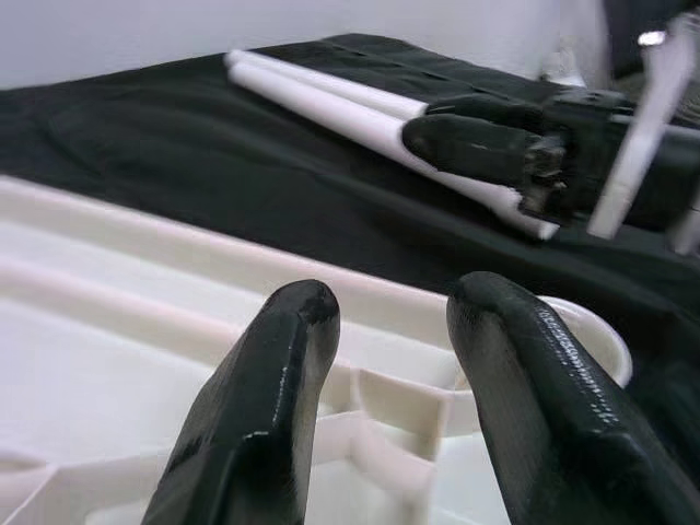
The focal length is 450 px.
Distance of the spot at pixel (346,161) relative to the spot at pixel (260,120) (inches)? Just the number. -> 4.6
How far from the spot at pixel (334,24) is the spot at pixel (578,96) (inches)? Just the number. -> 30.2
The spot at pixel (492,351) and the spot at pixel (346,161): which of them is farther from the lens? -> spot at pixel (346,161)
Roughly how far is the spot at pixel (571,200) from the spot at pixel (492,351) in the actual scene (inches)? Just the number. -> 6.0
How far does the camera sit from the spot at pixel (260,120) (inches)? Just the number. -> 17.4
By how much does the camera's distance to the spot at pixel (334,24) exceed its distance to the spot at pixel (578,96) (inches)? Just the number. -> 25.7
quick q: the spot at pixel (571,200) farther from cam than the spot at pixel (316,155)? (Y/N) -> N
